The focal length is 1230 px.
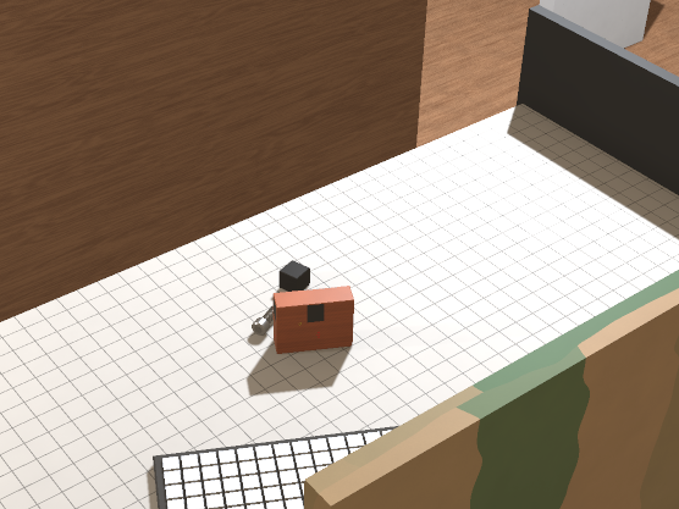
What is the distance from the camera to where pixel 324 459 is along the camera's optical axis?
1.25 m

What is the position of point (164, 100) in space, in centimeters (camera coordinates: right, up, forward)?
(-24.8, 21.7, 173.6)

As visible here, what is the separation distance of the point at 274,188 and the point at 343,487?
142.6 cm

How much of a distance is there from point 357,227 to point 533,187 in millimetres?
261

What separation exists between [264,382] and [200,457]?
0.467 feet

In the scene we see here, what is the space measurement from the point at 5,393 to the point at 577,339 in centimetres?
84.8

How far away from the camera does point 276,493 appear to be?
120.9 centimetres

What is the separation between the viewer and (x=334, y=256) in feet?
5.06

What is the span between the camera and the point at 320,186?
2.04 meters

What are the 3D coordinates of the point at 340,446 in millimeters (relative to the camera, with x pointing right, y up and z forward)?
(1, -197, 1262)

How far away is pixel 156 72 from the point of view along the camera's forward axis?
67.06 inches

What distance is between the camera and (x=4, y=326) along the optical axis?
4.661 feet

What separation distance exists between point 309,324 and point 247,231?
24.6cm

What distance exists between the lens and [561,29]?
1731mm

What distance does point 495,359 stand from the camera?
1398 millimetres

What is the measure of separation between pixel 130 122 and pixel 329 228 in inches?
13.51

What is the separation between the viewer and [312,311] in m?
1.36

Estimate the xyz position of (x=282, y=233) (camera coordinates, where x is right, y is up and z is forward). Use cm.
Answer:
(-7.3, 2.7, 157.7)
